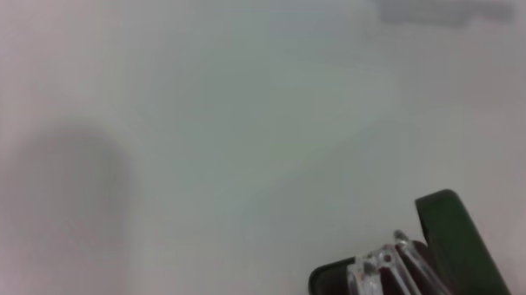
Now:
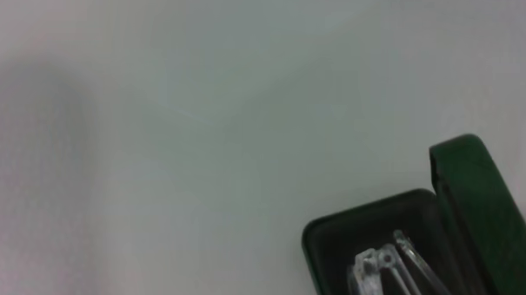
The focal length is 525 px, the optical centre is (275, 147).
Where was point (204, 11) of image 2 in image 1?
[226, 85]
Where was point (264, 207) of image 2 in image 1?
[275, 256]
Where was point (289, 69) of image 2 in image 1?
[298, 135]
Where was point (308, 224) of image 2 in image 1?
[314, 270]
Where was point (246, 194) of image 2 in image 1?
[259, 244]
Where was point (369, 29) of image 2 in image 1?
[369, 101]
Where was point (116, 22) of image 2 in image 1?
[150, 93]
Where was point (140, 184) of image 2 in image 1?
[165, 233]
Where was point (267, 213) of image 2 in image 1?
[277, 261]
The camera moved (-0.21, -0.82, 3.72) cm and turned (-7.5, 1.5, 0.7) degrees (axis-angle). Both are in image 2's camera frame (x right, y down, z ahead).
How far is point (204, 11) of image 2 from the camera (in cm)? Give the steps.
Same point in image 1: (226, 85)
Lens distortion: small
Corrected for the turn = (226, 85) rotated by (7.5, -1.5, -0.7) degrees = (210, 14)
Parallax in x = 210 − 204 = 6 px, too small to triangulate
Depth by eye ≈ 30.9 cm
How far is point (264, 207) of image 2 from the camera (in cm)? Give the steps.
Same point in image 1: (275, 256)
Lens distortion: small
Corrected for the turn = (275, 256) rotated by (7.5, -1.5, -0.7) degrees = (262, 186)
Parallax in y = 186 − 207 = -21 px
Pixels from centre = 186 − 147 = 39 px
Depth = (focal length × move down − pixels from centre × move ahead) ÷ parallax = (525 × (-0.82) − 39 × 3.72) ÷ (-21) = (-430.5 − 145.08) ÷ (-21) = -575.58 ÷ (-21) = 27.4 cm
